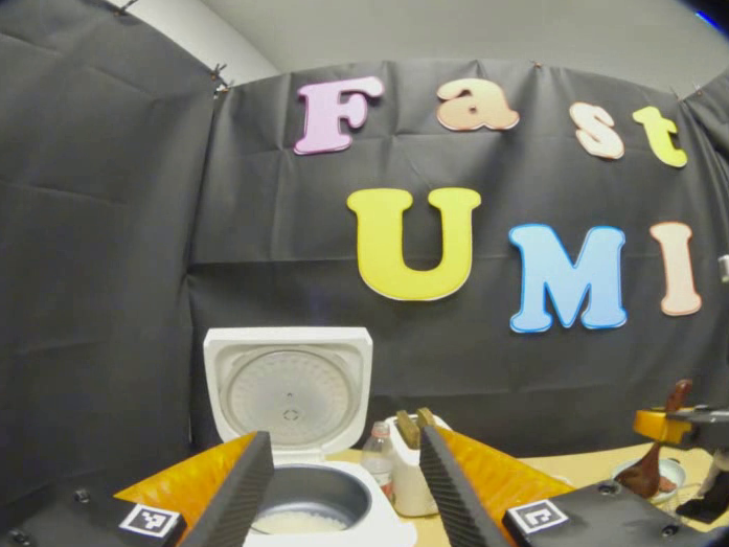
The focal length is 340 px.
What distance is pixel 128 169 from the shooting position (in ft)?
2.451

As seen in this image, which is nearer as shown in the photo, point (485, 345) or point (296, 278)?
point (485, 345)

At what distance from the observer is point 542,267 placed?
0.833m

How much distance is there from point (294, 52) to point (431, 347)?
10.232ft

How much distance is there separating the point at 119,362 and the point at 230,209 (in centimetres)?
65.1

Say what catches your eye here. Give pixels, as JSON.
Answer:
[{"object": "white rice cooker", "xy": [320, 546]}, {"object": "dark wooden spoon", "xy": [653, 473]}]

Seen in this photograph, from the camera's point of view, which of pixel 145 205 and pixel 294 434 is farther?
pixel 145 205

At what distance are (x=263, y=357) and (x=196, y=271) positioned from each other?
686 millimetres

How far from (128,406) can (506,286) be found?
111.2 centimetres

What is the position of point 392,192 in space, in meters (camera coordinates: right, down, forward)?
(0.083, -0.262, 0.930)

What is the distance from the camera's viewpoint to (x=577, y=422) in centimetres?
76.1

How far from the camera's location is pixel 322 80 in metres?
1.087

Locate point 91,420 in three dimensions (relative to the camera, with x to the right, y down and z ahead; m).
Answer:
(-0.680, 0.413, 0.547)

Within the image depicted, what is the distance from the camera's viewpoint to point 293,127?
1.055 metres

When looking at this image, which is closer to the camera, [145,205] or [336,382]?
[336,382]

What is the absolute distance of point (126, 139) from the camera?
0.722 m

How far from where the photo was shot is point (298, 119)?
1058 mm

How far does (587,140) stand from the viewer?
826 mm
